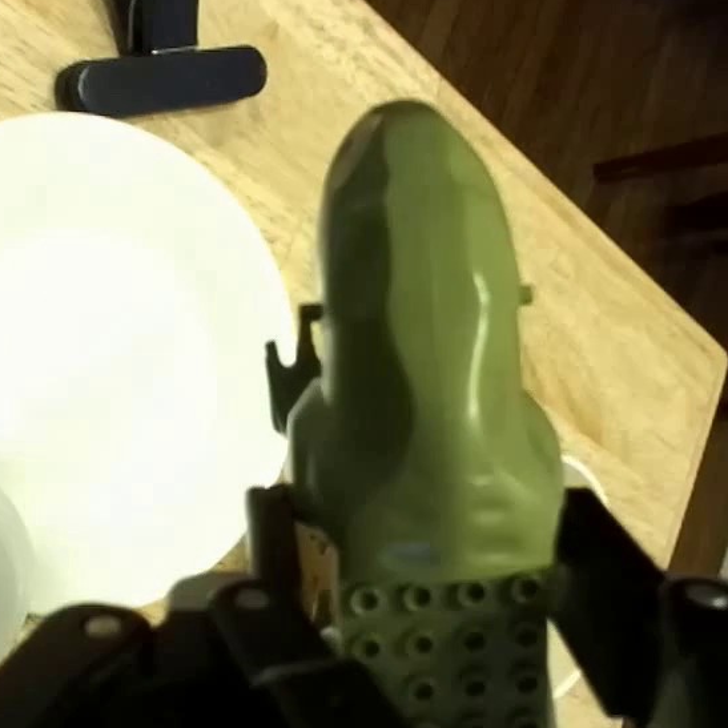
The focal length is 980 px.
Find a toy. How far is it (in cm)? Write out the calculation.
Pixel: (419, 352)
Edge pixels: (288, 466), (547, 417)
Apparent span = √((547 − 288)² + (466 − 417)²) = 264 px
Actual span ≈ 4.1 cm
Depth = focal length × actual span / apparent span = 980 × 4.1 / 264 = 15.2 cm
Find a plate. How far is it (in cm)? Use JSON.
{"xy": [67, 337], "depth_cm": 34.9}
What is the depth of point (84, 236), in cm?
34.8
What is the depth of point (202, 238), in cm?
36.9
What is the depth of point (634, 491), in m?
0.531
